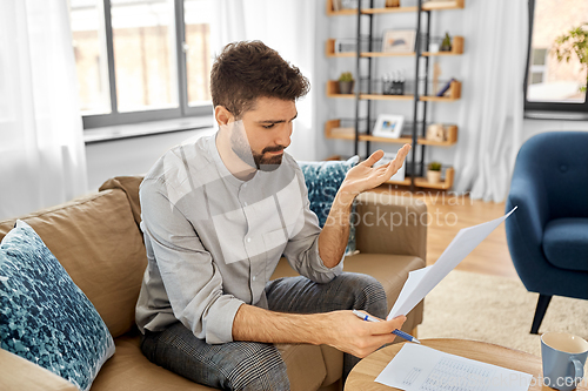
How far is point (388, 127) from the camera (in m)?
4.50
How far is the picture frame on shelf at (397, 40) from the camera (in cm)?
434.0
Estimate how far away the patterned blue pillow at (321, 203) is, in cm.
193.1
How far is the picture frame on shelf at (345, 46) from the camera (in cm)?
457.8
